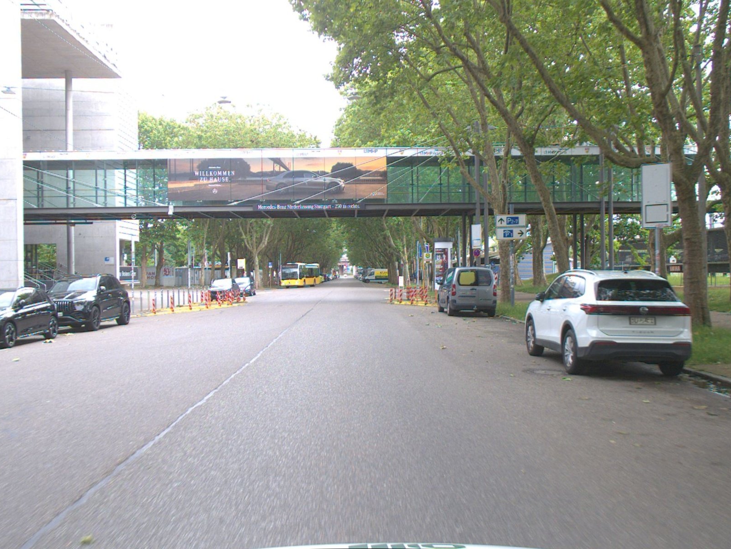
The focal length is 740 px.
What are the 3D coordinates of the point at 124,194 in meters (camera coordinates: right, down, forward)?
(-13.01, -4.12, 39.89)

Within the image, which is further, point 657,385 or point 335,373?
point 335,373

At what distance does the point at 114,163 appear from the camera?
43.2 meters

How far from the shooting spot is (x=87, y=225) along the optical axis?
48945 mm

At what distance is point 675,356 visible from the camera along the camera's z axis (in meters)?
11.2

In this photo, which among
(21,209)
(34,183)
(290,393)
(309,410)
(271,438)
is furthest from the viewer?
(34,183)

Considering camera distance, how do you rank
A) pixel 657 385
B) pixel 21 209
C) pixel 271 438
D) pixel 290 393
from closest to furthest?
pixel 271 438 < pixel 290 393 < pixel 657 385 < pixel 21 209

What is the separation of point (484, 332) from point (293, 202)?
2214cm

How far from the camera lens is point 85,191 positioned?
40.5m

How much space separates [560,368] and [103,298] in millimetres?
17093

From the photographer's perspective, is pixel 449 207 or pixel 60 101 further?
pixel 60 101

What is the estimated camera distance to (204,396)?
957cm

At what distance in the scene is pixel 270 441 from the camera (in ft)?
22.9

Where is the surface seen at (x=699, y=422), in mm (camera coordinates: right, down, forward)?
(3642, 1536, 8039)

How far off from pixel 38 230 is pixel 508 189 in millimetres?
31560

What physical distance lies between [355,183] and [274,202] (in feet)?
14.9

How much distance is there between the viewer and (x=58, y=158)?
40156mm

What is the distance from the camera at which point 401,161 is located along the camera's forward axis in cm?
4023

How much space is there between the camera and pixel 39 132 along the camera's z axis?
160ft

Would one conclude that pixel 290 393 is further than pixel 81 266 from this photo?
No

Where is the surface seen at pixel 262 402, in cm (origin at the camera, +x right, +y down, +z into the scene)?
(-126, 149, 904)

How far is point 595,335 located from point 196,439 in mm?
6687

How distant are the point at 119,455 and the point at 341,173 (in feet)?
114
